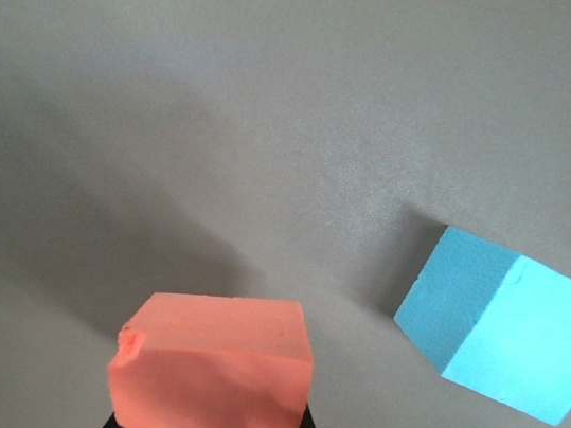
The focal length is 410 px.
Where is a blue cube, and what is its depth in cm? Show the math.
Position in the image: (494, 323)
Edge pixels: (472, 389), (530, 258)
Apparent size = √((530 − 472)² + (389 − 258)²) = 143 px
Real size ≈ 5.9 cm
Distance from the camera = focal length × real size ÷ apparent size = 410 × 5.9 ÷ 143 = 16.9 cm
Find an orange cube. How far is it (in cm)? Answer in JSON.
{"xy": [213, 414], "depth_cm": 11.9}
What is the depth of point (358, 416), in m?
0.24
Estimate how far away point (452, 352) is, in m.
0.17
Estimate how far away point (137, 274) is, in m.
0.22
